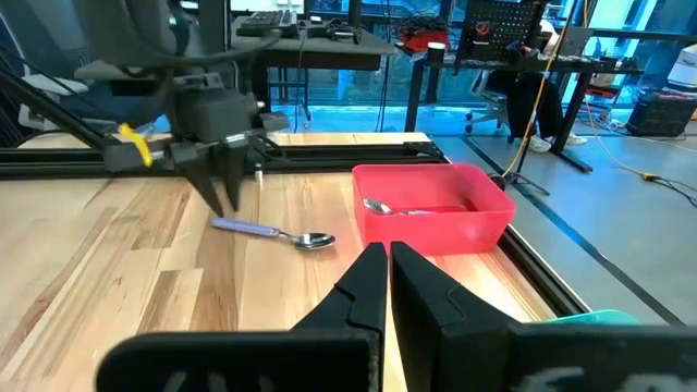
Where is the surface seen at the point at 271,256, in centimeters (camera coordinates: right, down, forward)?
(-9.7, 7.1, 41.2)

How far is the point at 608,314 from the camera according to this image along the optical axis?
11.19 inches

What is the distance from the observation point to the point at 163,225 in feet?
1.470

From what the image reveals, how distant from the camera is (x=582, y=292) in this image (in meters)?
1.606

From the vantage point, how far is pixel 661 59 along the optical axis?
372.2cm

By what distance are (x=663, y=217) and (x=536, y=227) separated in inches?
36.47

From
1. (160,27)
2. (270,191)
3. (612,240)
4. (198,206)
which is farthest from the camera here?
(612,240)

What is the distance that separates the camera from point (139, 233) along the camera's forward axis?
1.410 feet

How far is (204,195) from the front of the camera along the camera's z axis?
369mm

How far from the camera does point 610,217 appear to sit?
2181 mm

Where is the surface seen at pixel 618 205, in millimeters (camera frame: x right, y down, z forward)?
(1745, 62, 2323)

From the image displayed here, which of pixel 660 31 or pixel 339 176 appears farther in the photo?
pixel 660 31

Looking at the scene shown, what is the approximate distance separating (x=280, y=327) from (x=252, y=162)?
312mm

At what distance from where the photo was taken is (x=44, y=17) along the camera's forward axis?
197.4 centimetres

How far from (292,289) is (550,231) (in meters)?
2.024

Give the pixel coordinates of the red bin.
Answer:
(436,212)

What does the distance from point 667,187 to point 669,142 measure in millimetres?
1279

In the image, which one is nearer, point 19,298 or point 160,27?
point 160,27
